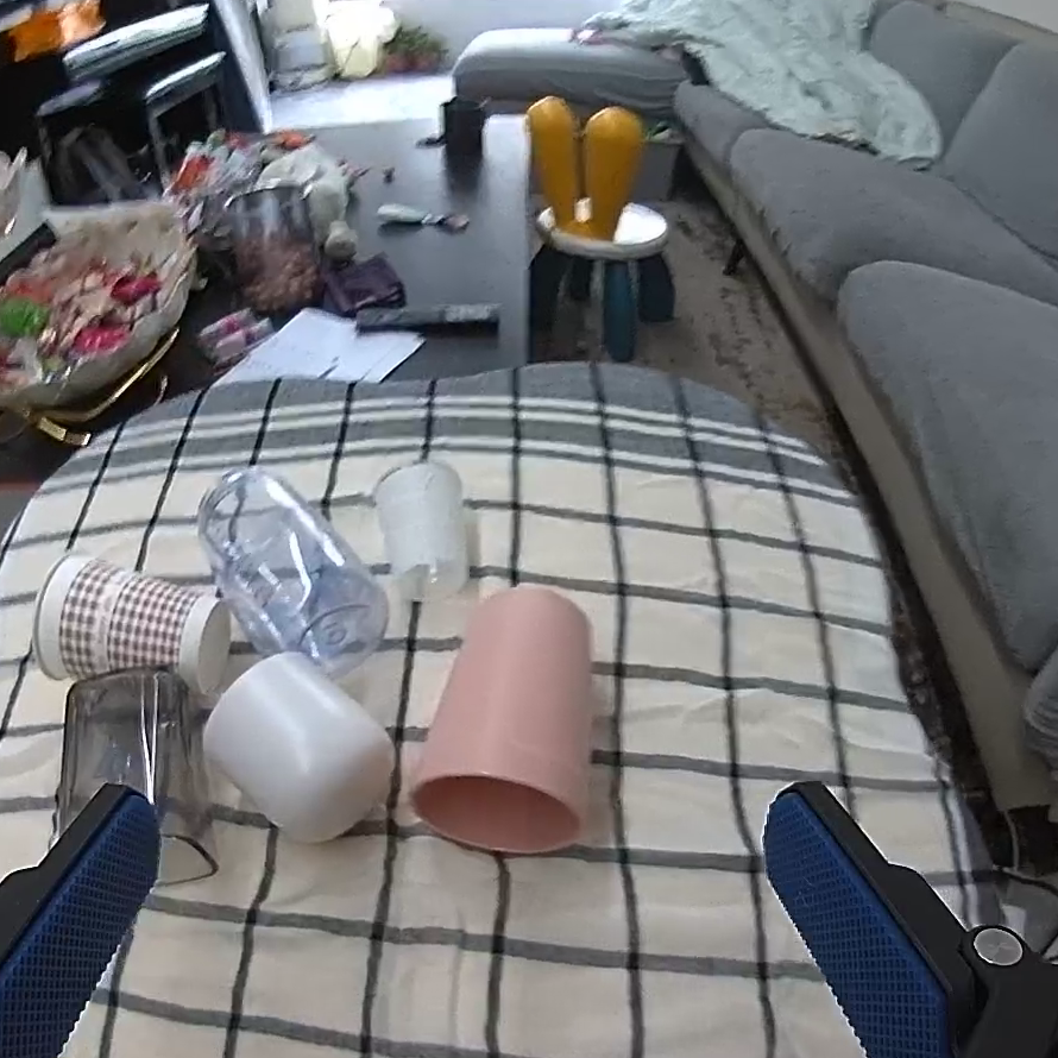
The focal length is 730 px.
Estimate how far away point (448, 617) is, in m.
0.400
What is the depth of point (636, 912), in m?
0.291
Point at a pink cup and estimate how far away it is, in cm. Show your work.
Location: (526, 667)
Edges: (496, 851), (513, 590)
Apparent size = √((513 − 496)² + (851 − 590)²) = 262 px
True size ≈ 11.9 cm
Distance from the camera = focal length × true size / apparent size = 730 × 11.9 / 262 = 33.2 cm
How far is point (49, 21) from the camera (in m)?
1.499
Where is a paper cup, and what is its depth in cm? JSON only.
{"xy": [104, 618], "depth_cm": 33.3}
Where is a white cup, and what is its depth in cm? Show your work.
Location: (288, 737)
Edges: (233, 685), (368, 812)
Apparent size = √((368 − 233)² + (812 − 685)²) = 185 px
True size ≈ 7.9 cm
Distance from the camera = focal length × true size / apparent size = 730 × 7.9 / 185 = 31.2 cm
